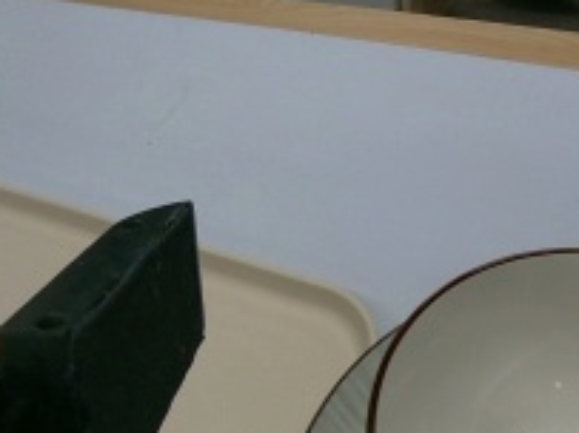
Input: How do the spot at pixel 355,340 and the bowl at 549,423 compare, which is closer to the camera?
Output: The bowl at 549,423 is closer to the camera.
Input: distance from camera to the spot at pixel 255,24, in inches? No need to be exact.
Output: Estimated at 21 in.
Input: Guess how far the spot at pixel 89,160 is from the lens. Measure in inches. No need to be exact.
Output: About 15 in.
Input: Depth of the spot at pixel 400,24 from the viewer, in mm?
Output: I'd say 488 mm.
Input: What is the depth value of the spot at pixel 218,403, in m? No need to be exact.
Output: I'd estimate 0.24 m.
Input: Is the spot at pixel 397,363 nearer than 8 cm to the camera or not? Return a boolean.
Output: false
